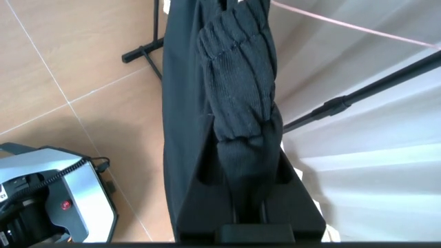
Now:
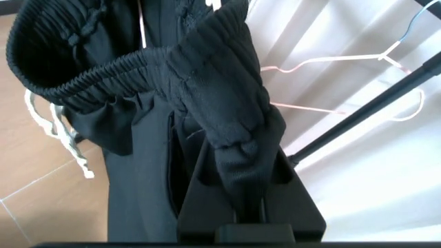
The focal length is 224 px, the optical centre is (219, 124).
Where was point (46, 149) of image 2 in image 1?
[102, 64]
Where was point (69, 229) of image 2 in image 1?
[120, 136]
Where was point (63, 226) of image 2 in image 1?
[115, 133]
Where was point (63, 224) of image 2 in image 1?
[115, 131]
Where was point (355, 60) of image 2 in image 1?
out of view
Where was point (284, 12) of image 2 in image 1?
out of view
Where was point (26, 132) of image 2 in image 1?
[85, 45]
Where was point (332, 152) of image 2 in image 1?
[394, 103]
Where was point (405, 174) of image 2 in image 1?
out of view
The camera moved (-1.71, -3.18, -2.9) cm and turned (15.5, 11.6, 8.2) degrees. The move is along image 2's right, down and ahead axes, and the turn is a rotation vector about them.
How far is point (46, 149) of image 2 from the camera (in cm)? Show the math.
In image 1: (102, 64)
Lens distortion: small
Corrected for the turn = (102, 64) rotated by (-15.5, -11.6, -8.2) degrees = (37, 145)
Parallax in x = 37 - 46 = -9 px, too small to triangulate
Depth by eye ≈ 109.6 cm
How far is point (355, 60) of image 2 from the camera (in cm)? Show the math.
In image 1: out of view, so can't triangulate
Depth by eye ≈ 56.9 cm
